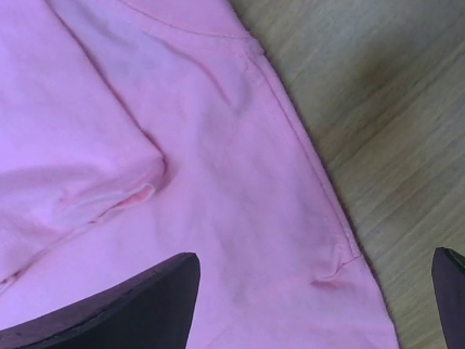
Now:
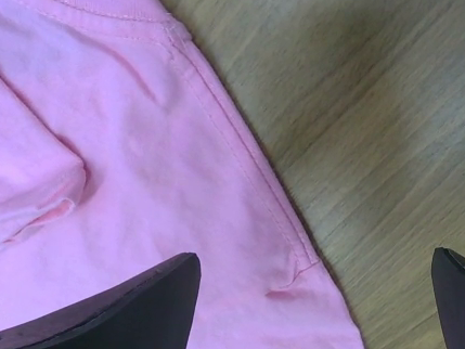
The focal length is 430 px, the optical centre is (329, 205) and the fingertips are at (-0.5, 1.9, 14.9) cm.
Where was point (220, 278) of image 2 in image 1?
[271, 265]
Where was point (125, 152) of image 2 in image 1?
[199, 148]
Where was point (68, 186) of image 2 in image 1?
[150, 175]
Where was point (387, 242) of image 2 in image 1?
[424, 241]
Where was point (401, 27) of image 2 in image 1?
[444, 48]
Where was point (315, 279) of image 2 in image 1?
[356, 272]
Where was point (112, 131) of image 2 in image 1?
[190, 129]
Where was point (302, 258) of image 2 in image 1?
[346, 251]
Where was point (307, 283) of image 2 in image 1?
[348, 275]
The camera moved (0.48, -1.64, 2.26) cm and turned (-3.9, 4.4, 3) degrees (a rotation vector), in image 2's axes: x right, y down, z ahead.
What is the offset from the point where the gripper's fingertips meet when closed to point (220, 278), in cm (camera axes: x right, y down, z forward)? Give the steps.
In image 1: (271, 265)
Lens distortion: small
With the camera's turn undone = (271, 265) rotated by (3.9, -4.4, -3) degrees = (240, 240)
Disparity in y = 240 − 278 = -38 px
Pixels from centre = 240 − 205 = 35 px
Depth = (focal length × move down − pixels from centre × move ahead) ÷ disparity = (430 × (-1.64) − 35 × 2.26) ÷ (-38) = (-705.2 − 79.1) ÷ (-38) = -784.3 ÷ (-38) = 20.6 cm
Right of the camera = (x − centre x) × depth ÷ focal length = (220 − 329) × 20.6 ÷ 430 = -5.2 cm
Down from the camera = (y − centre y) × depth ÷ focal length = (278 − 205) × 20.6 ÷ 430 = 3.5 cm
Offset = (right, down, depth) − fingertips = (-5.2, 3.5, 20.6) − (-0.5, 1.9, 14.9) = (-4.7, 1.6, 5.7) cm
Would the fingertips close on that exact spot? no
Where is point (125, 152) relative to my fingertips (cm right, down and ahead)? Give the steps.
In image 1: (199, 148)
Lens distortion: small
With the camera's turn undone = (199, 148) rotated by (3.9, -4.4, -3) degrees = (157, 124)
Disparity in x = 157 − 125 = 32 px
Pixels from centre = 157 − 329 = -172 px
Depth = (focal length × move right − pixels from centre × move ahead) ÷ disparity = (430 × 0.48 − (-172) × 2.26) ÷ 32 = (206.4 − (-388.72)) ÷ 32 = 595.12 ÷ 32 = 18.6 cm
Right of the camera = (x − centre x) × depth ÷ focal length = (125 − 329) × 18.6 ÷ 430 = -8.8 cm
Down from the camera = (y − centre y) × depth ÷ focal length = (152 − 205) × 18.6 ÷ 430 = -2.3 cm
Offset = (right, down, depth) − fingertips = (-8.8, -2.3, 18.6) − (-0.5, 1.9, 14.9) = (-8.3, -4.2, 3.7) cm
Would the fingertips close on that exact spot? no
